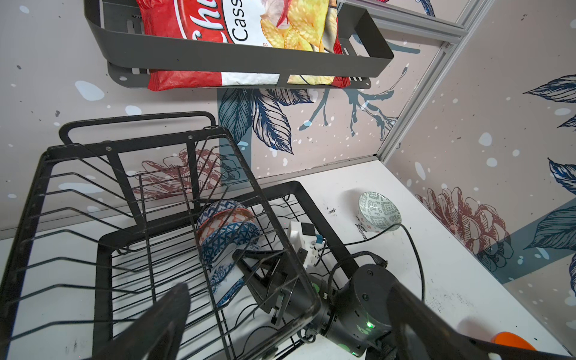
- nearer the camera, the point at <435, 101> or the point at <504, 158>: the point at <504, 158>
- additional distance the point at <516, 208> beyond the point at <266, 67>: 27.1 centimetres
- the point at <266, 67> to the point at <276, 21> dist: 5.8 centimetres
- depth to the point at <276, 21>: 26.2 centimetres
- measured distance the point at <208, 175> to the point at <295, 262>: 40.3 centimetres
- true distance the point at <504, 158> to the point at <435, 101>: 24.0 centimetres
